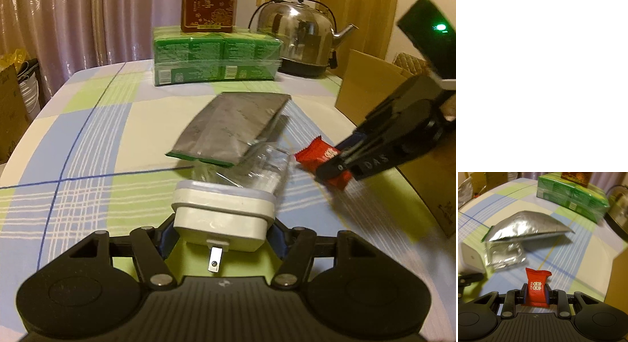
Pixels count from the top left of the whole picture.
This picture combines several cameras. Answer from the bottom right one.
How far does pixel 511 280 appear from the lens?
170 mm

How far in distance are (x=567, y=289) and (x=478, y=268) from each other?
166 mm

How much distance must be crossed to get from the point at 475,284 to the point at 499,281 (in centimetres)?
5.3

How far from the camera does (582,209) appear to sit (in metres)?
0.29

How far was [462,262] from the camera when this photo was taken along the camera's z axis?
4.31 inches

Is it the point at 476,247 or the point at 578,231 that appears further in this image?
the point at 578,231

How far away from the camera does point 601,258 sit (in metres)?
0.23

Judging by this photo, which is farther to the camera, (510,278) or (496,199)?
(496,199)

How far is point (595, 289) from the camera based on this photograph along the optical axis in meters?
0.18

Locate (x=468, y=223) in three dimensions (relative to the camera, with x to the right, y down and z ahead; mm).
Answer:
(-228, -111, 229)

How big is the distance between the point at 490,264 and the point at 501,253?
0.098 feet

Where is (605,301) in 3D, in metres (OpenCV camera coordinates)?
(0.140, 0.095, 0.167)

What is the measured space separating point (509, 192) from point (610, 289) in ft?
1.58

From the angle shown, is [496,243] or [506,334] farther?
[496,243]

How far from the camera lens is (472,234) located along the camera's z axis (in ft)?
0.68

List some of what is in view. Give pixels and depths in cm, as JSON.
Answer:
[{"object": "red candy packet", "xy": [537, 287], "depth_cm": 13.2}]

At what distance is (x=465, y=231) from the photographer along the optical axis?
211 mm

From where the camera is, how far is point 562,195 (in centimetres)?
28.0
